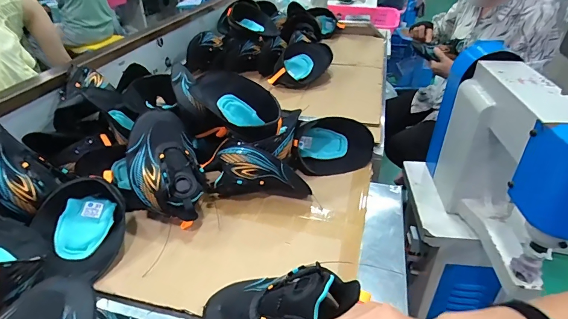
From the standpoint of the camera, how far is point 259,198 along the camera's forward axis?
25.90 inches

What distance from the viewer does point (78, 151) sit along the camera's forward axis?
661 millimetres

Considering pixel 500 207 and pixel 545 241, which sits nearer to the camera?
pixel 545 241

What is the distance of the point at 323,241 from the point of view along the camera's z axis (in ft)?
1.91

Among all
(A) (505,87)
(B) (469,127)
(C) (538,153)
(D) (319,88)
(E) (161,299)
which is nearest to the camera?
(E) (161,299)

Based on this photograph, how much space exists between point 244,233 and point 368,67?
35.24 inches

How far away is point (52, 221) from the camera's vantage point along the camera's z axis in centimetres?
56.1

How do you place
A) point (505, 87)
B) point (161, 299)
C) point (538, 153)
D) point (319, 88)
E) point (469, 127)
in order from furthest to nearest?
point (319, 88) → point (469, 127) → point (505, 87) → point (538, 153) → point (161, 299)

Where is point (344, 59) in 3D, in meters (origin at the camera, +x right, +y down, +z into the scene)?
(0.219, -0.361, 1.270)

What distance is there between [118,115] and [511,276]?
806mm

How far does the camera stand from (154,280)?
0.50 meters

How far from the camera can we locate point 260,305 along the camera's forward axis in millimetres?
429

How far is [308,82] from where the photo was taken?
1.07 meters

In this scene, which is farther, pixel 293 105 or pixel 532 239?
pixel 293 105

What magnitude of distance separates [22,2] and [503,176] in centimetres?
173.4

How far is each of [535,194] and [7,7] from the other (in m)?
1.71

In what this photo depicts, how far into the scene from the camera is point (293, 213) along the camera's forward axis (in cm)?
63.0

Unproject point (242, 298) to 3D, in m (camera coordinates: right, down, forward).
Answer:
(-0.055, 0.181, 0.458)

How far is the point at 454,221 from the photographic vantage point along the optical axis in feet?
2.61

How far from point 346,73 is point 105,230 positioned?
89.4 cm

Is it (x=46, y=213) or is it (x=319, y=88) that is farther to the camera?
(x=319, y=88)

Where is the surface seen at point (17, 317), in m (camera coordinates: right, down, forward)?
(-0.269, 0.160, 0.354)

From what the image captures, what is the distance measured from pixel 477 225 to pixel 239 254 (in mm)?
524
